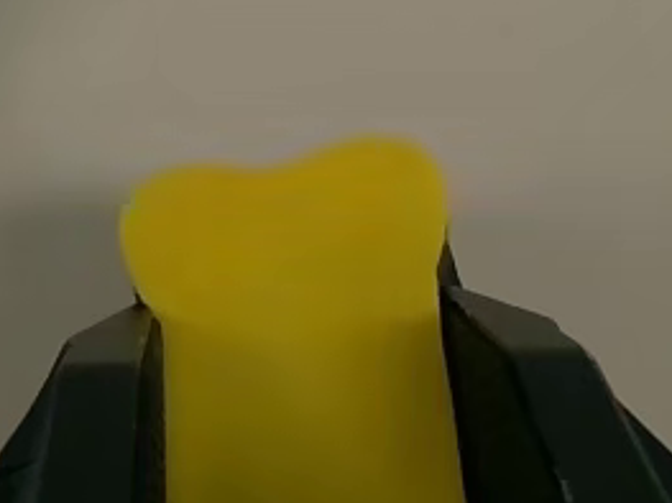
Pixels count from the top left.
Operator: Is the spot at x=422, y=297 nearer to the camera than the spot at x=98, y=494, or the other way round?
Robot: the spot at x=98, y=494
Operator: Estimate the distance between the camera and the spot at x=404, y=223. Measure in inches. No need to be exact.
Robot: 4 inches
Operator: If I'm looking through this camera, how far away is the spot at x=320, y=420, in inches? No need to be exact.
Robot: 3 inches
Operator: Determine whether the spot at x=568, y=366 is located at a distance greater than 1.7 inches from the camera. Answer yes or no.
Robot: yes
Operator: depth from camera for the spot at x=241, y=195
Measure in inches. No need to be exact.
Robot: 4 inches
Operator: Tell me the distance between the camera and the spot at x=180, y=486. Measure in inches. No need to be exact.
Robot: 3 inches
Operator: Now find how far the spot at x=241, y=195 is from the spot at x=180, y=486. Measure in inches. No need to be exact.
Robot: 1 inch
